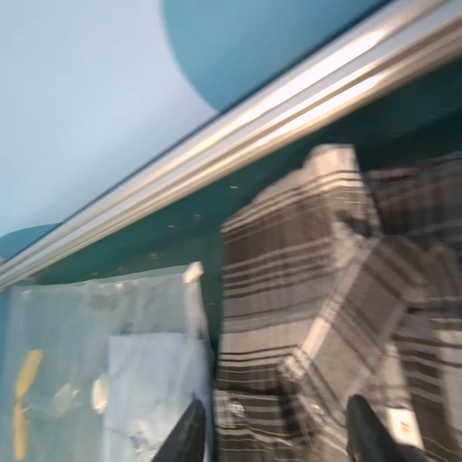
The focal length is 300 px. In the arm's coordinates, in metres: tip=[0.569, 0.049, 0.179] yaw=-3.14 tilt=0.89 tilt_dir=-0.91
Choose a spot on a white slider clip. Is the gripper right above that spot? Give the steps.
White slider clip: at (194, 273)
Going straight down, the gripper lands at: (376, 378)
Offset right in the image ≈ -0.234 m
Offset up in the image ≈ 0.088 m
Image right, in the arm's axes = (cos(yaw), sin(yaw)) = (cos(-3.14), sin(-3.14)) = (-1.000, -0.002)
Image up, in the arm's axes = (-sin(yaw), cos(yaw)) = (0.002, -1.000)
Move = offset right × image right + offset up × image up = -0.234 × (-1.000, -0.002) + 0.088 × (0.002, -1.000) = (0.234, -0.088) m
New position = tip + move = (0.569, 0.049) + (0.234, -0.088) = (0.803, -0.039) m
Length of the move = √(0.234² + (-0.088)²) = 0.250 m
Lined up (within 0.02 m)? 0.250 ≥ 0.02, so no
